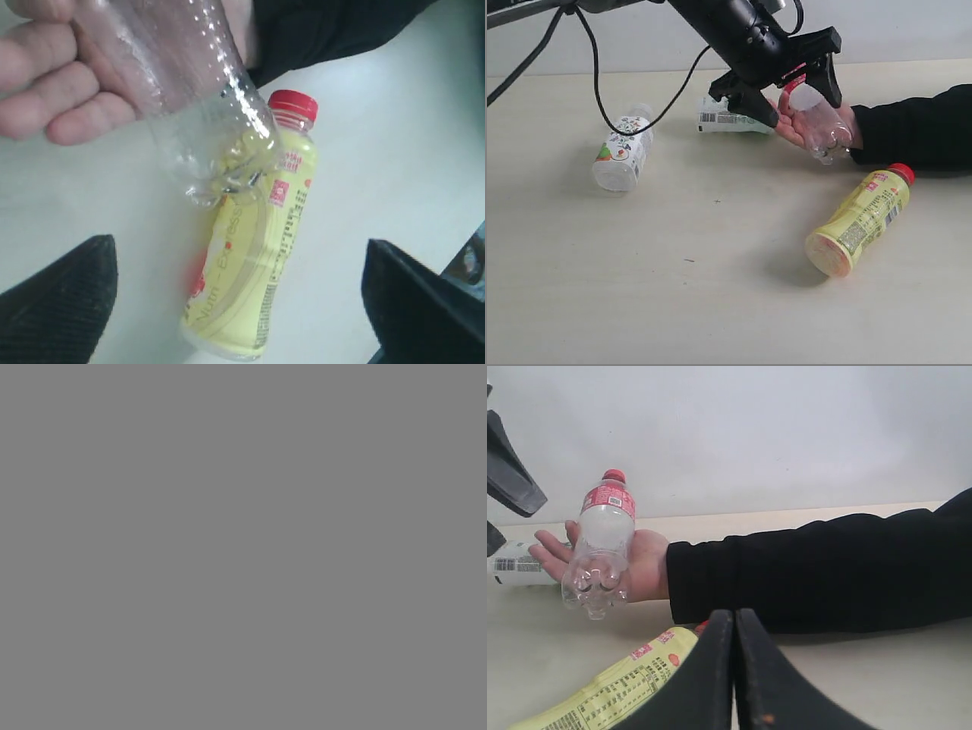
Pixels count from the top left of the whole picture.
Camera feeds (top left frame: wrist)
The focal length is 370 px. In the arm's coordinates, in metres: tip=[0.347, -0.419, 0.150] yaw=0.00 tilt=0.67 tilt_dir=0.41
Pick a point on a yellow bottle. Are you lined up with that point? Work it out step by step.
Yellow bottle: pixel (257, 258)
Where the gripper would land if lowered vertically: (100, 191)
Offset right in the image ≈ 0.085 m
Offset up in the image ≈ -0.046 m
Image right, in the arm's axes = (cos(yaw), sin(yaw)) = (cos(0.00), sin(0.00)) = (1.000, 0.000)
Image up, in the arm's axes = (-sin(yaw), cos(yaw)) = (0.000, 1.000)
Move = offset right × image right + offset up × image up = 0.085 × (1.000, 0.000) + (-0.046) × (0.000, 1.000) = (0.085, -0.046) m
Goal = tip + move = (0.347, -0.419) + (0.085, -0.046) = (0.432, -0.465) m
Distance to move = √(0.085² + (-0.046)²) = 0.097 m
Lined up (within 0.02 m)? 0.097 ≥ 0.02, so no
